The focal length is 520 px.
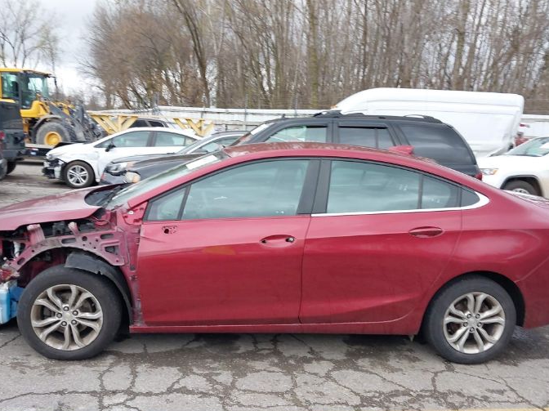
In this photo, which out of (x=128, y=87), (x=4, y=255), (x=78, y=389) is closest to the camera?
(x=78, y=389)

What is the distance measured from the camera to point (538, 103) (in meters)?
22.5

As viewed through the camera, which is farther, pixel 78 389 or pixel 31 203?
pixel 31 203

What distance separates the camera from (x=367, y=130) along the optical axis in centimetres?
760

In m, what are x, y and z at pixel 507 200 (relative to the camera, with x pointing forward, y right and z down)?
(4.00, 1.79, -0.04)

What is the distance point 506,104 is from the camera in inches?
529

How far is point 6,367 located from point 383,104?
11.6m

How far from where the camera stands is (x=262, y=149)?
409cm

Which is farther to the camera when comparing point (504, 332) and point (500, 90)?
point (500, 90)

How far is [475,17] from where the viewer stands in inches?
874

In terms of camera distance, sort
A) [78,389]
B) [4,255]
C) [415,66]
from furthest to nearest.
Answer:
[415,66] → [4,255] → [78,389]

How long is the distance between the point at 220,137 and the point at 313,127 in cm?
317

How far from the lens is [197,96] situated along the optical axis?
28.2 metres

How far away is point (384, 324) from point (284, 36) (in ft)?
69.0

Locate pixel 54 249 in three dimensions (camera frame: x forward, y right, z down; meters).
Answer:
(3.84, -1.66, 0.33)

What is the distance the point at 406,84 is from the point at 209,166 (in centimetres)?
1987

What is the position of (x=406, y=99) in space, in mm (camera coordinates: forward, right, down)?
(13405, 3386, -2725)

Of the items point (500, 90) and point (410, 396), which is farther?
point (500, 90)

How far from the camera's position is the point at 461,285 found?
3.85 meters

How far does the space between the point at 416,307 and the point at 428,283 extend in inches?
8.0

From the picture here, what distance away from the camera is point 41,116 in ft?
61.1

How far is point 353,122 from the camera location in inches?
302

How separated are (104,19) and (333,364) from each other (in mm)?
33825
